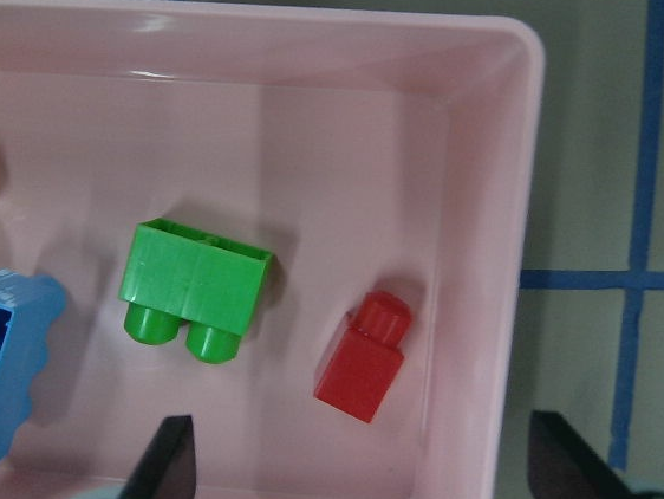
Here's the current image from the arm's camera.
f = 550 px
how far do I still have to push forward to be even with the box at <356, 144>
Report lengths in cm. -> 12.8 centimeters
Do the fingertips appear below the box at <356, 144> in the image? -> yes
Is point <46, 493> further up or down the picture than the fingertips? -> down
